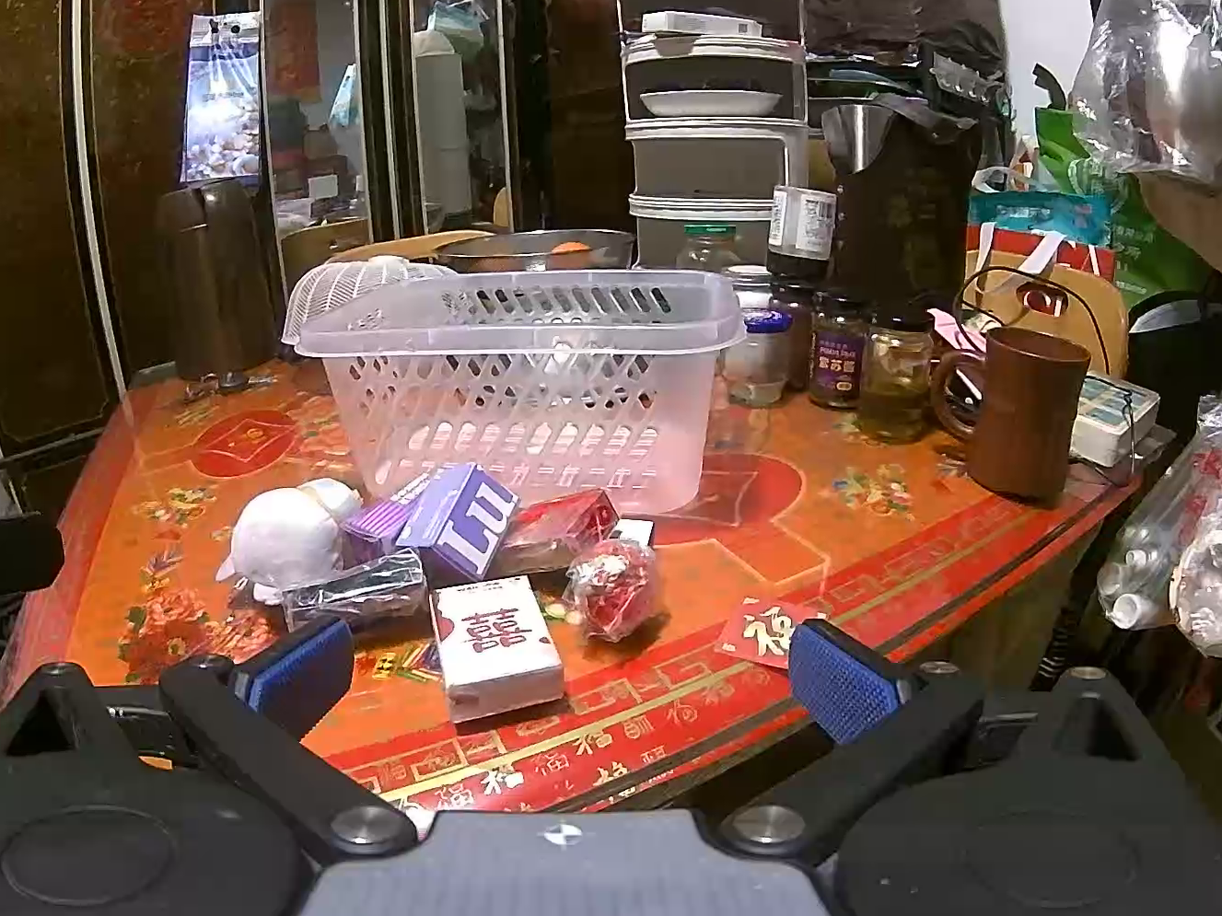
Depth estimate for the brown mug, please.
16.2 inches
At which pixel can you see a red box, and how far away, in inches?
(562,517), 14.8 inches
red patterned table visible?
yes
